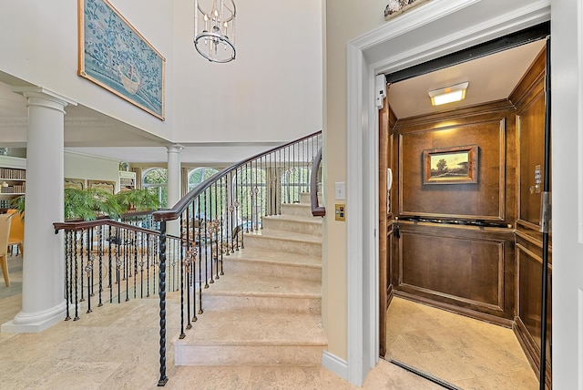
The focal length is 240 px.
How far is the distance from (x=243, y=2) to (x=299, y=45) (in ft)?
4.65

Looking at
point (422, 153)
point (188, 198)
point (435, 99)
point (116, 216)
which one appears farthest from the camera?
point (116, 216)

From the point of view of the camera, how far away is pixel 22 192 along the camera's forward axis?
6.62 m

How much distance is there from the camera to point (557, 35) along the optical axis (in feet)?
3.06

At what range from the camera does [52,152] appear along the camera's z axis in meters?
2.30

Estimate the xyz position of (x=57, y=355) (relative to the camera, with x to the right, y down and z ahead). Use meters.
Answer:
(-1.74, 1.20, 1.78)

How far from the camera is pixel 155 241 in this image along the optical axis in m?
4.19

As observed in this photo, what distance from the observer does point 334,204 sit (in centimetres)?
155

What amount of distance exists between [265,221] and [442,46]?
2464 mm

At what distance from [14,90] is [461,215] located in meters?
4.40

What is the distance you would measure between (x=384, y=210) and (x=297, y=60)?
417 centimetres

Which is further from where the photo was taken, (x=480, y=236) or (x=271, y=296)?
(x=480, y=236)

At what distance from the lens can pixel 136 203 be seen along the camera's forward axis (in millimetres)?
5965

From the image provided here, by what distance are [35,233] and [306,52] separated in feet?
16.0

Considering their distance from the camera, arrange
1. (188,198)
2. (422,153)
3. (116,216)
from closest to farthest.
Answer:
(188,198), (422,153), (116,216)

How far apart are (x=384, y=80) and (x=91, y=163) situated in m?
9.49

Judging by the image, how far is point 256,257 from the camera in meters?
2.46

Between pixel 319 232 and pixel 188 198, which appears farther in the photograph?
pixel 319 232

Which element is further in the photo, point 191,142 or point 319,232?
point 191,142

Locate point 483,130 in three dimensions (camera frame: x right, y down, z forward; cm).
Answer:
(186, -62, 232)

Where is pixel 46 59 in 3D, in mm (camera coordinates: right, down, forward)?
(-2355, -1303, 2305)

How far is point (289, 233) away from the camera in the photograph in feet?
9.49

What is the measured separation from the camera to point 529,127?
1850 millimetres
